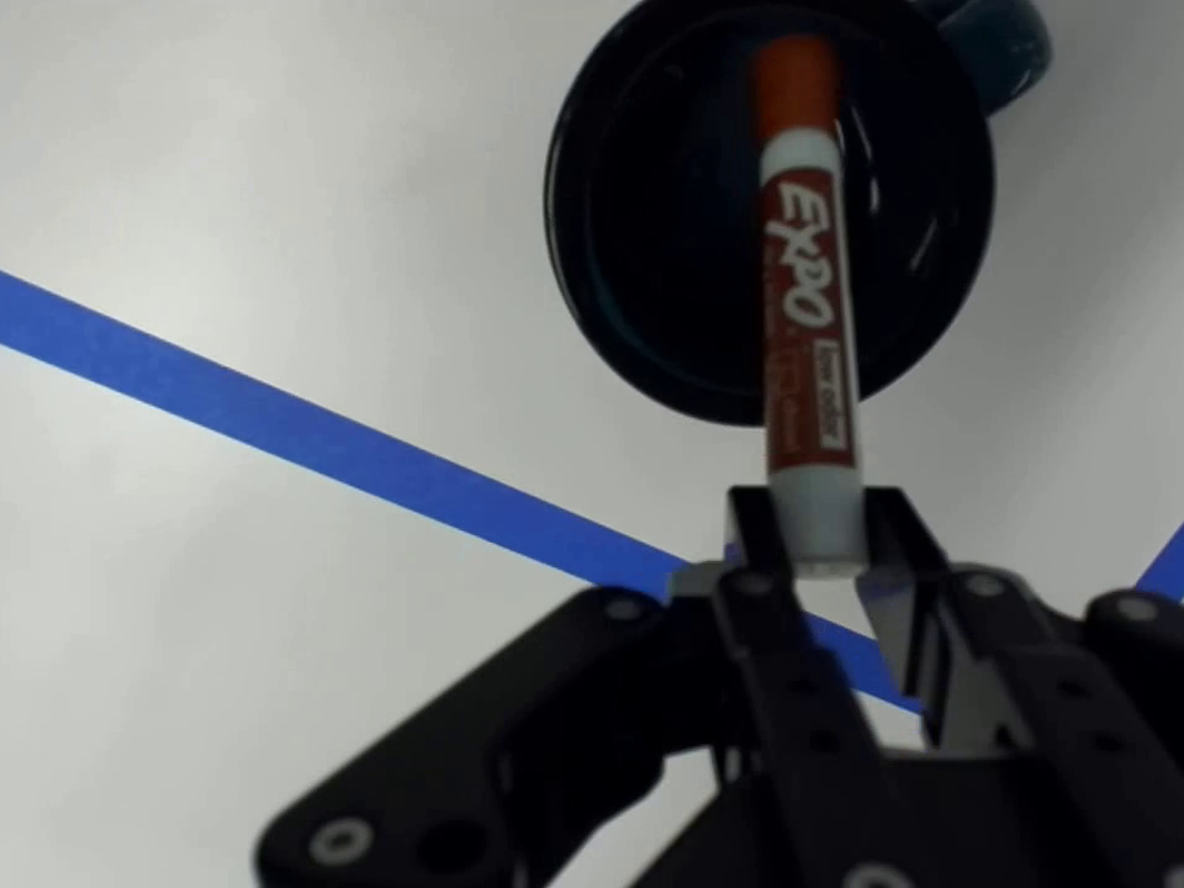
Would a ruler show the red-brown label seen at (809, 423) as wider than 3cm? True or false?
false
